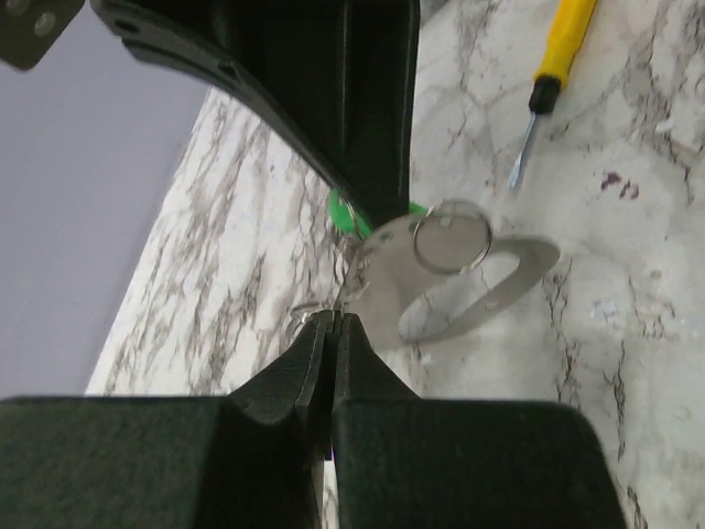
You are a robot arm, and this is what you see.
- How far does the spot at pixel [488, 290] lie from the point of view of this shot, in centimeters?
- approximately 23.7 cm
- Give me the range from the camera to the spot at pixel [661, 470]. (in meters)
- approximately 0.162 m
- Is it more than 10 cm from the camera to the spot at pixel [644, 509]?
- yes
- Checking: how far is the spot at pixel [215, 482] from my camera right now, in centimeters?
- approximately 3.6 cm
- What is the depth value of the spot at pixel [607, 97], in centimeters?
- approximately 23.1 cm
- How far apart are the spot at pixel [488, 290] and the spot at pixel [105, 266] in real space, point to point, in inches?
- approximately 22.8 in
